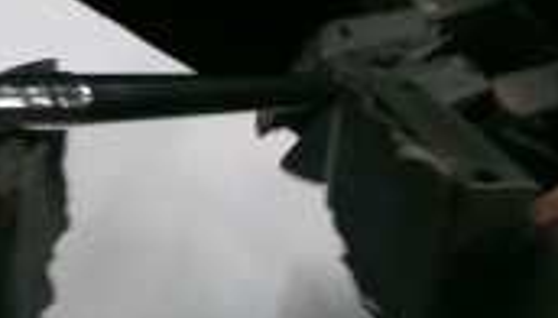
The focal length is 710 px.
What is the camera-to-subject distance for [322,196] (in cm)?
49.0

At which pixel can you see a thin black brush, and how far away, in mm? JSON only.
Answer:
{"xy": [95, 95], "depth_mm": 92}

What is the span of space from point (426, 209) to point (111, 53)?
41.8cm

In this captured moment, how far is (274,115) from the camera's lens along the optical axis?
13.2 centimetres

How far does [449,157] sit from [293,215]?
377 mm

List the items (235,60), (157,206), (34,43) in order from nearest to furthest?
(157,206) → (34,43) → (235,60)

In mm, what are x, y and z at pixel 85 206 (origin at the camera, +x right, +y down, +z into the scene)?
(-102, 25, 363)

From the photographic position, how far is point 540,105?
16.6 cm

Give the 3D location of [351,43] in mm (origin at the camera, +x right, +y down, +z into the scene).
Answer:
(14, -23, 142)

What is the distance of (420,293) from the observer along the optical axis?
0.085 metres

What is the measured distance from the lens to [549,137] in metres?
0.169

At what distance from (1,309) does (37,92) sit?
0.092 feet

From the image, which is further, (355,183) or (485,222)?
(355,183)

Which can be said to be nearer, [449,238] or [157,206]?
[449,238]

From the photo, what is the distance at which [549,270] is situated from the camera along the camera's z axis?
2.99 inches

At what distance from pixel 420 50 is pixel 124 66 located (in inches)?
13.43

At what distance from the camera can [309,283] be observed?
0.422 m

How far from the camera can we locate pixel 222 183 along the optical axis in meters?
0.440
